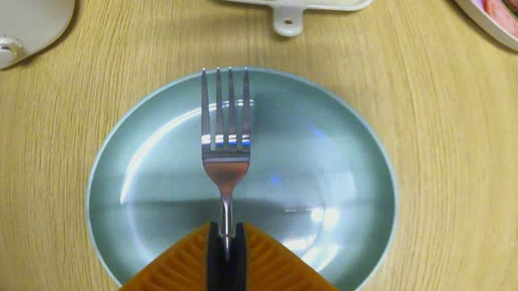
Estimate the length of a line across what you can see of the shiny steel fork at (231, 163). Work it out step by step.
Actual size ≈ 2.3 cm
Opposite edges: (203, 164), (248, 163)
Apparent size = √((248 - 203)² + (164 - 163)²) = 45 px
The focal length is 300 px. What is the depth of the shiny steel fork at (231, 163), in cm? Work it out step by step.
Distance from the camera = focal length × actual size / apparent size = 300 × 2.3 / 45 = 15.3 cm
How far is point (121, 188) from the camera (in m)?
0.203
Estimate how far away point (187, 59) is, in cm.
24.5
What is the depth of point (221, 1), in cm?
25.8
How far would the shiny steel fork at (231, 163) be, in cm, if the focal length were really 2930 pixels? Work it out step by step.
Distance from the camera = focal length × actual size / apparent size = 2930 × 2.3 / 45 = 149.8 cm
